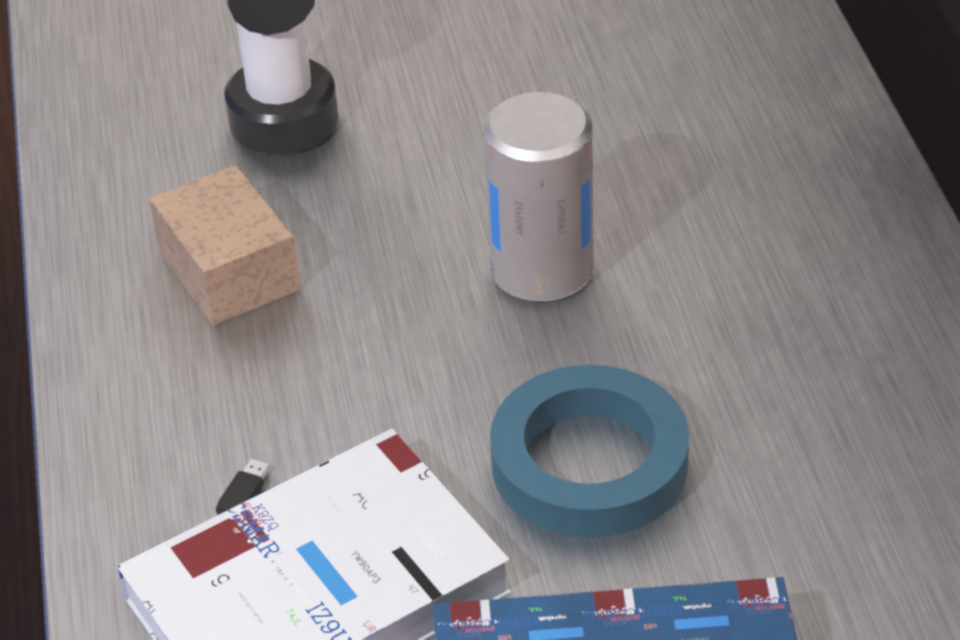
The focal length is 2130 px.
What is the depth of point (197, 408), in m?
1.293
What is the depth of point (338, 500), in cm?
119.6
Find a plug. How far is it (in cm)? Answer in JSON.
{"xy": [243, 486], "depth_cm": 123.2}
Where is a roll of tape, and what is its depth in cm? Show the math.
Position in the image: (590, 500)
Edges: (491, 451), (688, 451)
Size in the image = 688 - 491 = 197 px
Actual size ~ 11.3 cm
Depth = focal length * actual size / size in the image = 2130 * 11.3 / 197 = 122.2 cm
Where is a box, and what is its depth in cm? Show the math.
Position in the image: (225, 244)
Edges: (200, 179), (252, 308)
Size in the image = sqrt((252 - 200)**2 + (308 - 179)**2) = 139 px
Actual size ~ 9.4 cm
Depth = focal length * actual size / size in the image = 2130 * 9.4 / 139 = 144.0 cm
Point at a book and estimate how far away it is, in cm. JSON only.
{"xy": [322, 558], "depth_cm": 116.5}
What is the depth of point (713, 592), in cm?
113.0
